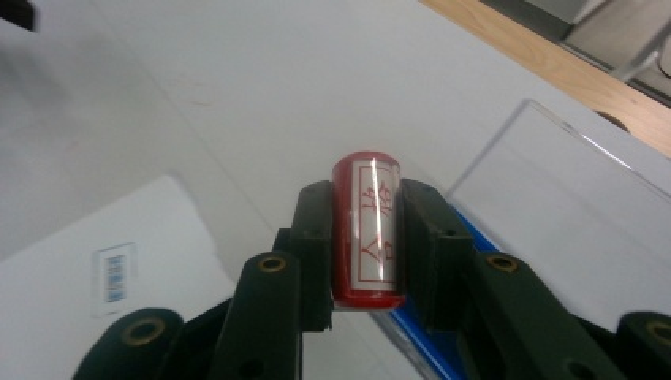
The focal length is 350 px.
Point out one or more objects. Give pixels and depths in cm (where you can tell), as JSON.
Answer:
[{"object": "red cylindrical stamp", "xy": [364, 233], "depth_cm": 9.0}, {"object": "clear acrylic sheet", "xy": [572, 190]}, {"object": "paper sheet", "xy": [97, 262], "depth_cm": 21.9}]

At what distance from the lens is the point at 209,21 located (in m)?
0.360

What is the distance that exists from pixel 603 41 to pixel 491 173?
1715 millimetres

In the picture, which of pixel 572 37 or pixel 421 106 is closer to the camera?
pixel 421 106

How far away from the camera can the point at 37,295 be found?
0.206m

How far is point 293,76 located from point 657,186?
0.319 m

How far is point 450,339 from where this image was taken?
0.191 meters

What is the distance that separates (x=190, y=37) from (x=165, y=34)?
26mm

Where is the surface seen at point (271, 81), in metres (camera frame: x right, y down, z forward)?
(-0.058, -0.099, 0.316)

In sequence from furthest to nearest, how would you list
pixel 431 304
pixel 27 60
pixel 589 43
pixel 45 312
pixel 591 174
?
pixel 589 43 → pixel 27 60 → pixel 591 174 → pixel 45 312 → pixel 431 304

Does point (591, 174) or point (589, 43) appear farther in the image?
point (589, 43)

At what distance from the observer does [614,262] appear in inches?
9.40

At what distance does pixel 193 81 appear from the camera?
0.312 m

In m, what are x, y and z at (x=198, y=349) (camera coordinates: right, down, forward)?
(-0.025, 0.030, 0.063)

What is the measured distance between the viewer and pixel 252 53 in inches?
13.25

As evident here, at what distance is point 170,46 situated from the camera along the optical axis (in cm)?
33.5

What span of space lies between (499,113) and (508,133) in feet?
0.080

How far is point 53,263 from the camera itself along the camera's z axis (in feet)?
0.711
